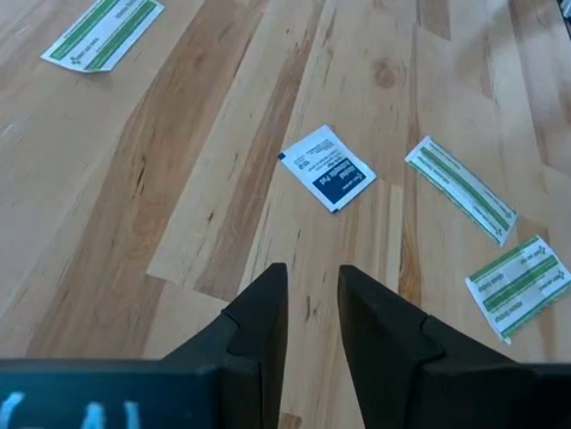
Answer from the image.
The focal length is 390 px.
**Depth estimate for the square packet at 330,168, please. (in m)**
0.248 m

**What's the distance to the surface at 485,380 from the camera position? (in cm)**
4.4 cm

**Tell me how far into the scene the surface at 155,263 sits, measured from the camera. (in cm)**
18.2 cm

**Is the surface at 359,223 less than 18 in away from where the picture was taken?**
yes

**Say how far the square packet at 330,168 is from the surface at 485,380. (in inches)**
8.3 in

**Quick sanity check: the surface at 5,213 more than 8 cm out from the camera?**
yes

